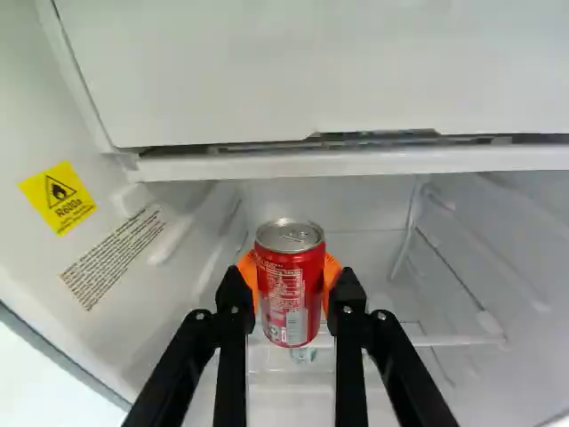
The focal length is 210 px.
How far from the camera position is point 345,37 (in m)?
0.102

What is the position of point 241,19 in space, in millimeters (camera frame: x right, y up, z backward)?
(-25, 96, -97)

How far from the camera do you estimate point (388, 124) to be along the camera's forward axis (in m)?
0.127

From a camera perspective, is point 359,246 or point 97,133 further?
point 359,246

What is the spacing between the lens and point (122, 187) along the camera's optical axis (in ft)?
0.496

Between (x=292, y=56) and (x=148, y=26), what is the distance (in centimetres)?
7.0

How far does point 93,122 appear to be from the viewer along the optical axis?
123mm

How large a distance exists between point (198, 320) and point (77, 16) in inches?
6.40

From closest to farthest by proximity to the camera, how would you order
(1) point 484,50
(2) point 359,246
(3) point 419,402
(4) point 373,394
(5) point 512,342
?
(3) point 419,402 → (1) point 484,50 → (5) point 512,342 → (4) point 373,394 → (2) point 359,246

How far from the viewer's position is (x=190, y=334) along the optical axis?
0.110m

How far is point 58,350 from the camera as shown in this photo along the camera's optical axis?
121mm

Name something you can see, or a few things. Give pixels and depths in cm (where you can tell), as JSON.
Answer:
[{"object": "wire rack", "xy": [453, 340]}, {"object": "red can", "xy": [290, 299], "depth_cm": 16.6}, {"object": "white panel", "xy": [312, 71], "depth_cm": 11.0}]

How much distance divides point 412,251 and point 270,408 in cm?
42.8

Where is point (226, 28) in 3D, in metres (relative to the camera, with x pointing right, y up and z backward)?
(-0.032, 0.093, -0.098)

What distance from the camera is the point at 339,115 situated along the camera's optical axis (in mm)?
123

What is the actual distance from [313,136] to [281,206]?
1.095ft

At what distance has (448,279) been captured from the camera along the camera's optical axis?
1.242 feet

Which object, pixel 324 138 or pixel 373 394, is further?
pixel 373 394
